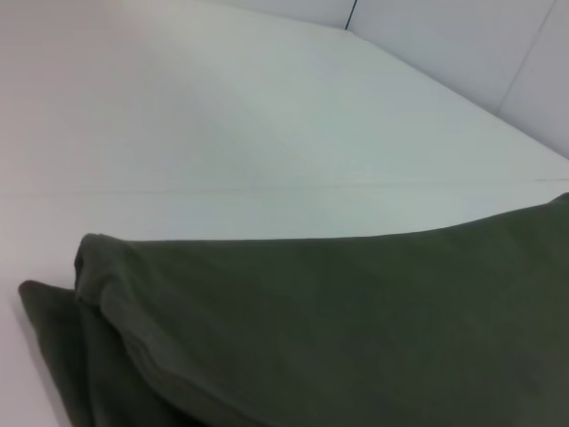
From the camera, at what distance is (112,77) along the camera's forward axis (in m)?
0.580

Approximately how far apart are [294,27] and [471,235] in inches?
26.06

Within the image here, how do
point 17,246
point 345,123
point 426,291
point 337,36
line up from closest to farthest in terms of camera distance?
1. point 17,246
2. point 426,291
3. point 345,123
4. point 337,36

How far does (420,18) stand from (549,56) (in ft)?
0.867

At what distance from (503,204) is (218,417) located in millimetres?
462

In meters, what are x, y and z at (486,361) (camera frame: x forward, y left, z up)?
(0.363, -0.123, -0.090)

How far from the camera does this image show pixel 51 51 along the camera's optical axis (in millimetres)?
586

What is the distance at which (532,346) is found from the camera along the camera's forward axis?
39.4 cm

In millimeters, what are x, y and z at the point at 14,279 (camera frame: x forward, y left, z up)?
(298, 135, -33)

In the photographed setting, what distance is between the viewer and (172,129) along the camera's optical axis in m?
0.519

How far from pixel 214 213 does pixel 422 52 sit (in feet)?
2.614

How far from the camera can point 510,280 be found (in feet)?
1.537

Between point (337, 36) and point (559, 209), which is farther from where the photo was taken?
point (337, 36)

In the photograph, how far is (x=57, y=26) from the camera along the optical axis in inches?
25.78

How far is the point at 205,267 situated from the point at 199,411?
0.342 feet

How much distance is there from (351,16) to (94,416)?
110.2cm

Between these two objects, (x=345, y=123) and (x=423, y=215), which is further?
(x=345, y=123)

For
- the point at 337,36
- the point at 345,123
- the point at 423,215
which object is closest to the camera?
the point at 423,215

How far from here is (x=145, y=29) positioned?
0.756m

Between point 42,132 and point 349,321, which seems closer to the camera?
point 349,321

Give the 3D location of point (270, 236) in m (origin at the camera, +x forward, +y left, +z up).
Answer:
(0.415, 0.010, -0.016)

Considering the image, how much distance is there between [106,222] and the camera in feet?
1.198

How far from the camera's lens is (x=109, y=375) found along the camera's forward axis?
258 mm
